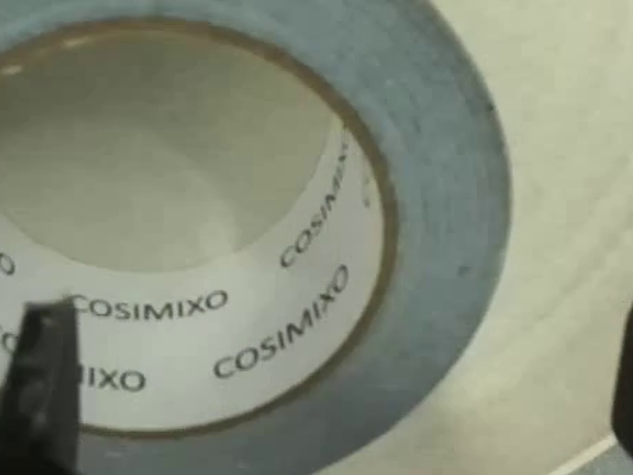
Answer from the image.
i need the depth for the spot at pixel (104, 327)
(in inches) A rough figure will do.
8 in
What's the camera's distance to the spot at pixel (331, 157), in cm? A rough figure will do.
21 cm
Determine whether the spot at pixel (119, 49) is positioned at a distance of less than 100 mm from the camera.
No
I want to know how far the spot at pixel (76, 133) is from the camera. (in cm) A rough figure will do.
21 cm
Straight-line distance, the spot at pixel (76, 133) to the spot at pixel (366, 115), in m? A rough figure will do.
0.08 m
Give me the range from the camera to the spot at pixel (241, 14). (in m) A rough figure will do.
0.13 m
